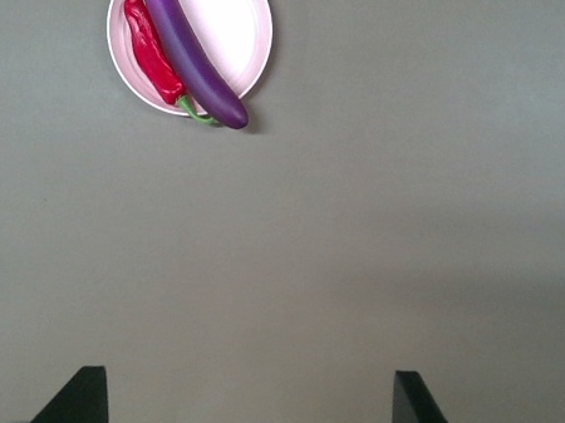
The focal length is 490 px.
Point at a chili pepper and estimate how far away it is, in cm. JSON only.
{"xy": [147, 49], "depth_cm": 57.0}
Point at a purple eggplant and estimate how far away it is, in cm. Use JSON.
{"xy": [186, 55], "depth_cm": 54.7}
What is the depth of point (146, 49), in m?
0.57
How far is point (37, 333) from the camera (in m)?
0.67
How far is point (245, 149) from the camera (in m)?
0.62
